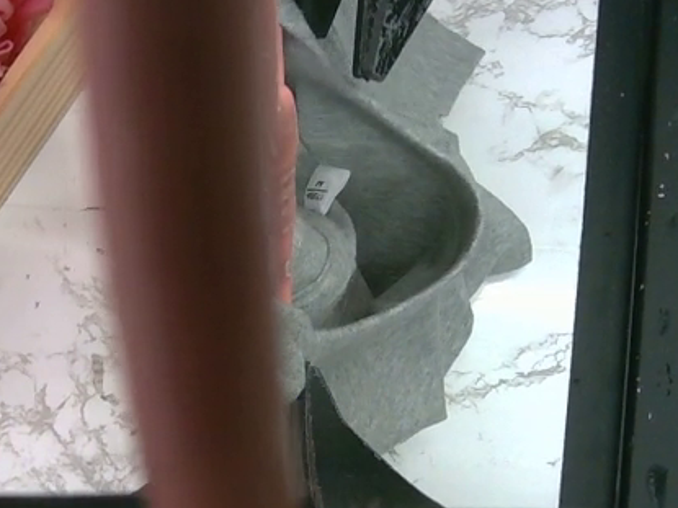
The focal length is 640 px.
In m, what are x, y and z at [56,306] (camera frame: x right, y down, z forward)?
(-0.199, 0.037, 0.437)

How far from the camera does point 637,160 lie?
0.414m

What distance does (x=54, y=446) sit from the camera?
1.340 ft

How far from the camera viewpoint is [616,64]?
0.431 meters

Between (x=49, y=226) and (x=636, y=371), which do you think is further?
(x=49, y=226)

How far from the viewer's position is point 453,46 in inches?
17.26

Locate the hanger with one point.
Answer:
[187, 317]

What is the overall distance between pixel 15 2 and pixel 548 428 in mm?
455

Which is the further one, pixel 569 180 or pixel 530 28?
pixel 530 28

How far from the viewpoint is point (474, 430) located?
0.376 m

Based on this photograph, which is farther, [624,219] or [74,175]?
[74,175]

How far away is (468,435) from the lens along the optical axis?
0.376 meters

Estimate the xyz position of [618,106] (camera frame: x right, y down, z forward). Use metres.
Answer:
(0.175, -0.092, 0.424)

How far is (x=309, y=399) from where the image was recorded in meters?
0.119

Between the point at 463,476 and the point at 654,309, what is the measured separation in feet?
0.482

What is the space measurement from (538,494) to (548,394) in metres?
0.057

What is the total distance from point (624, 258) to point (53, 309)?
0.376 m

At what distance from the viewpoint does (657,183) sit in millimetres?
402
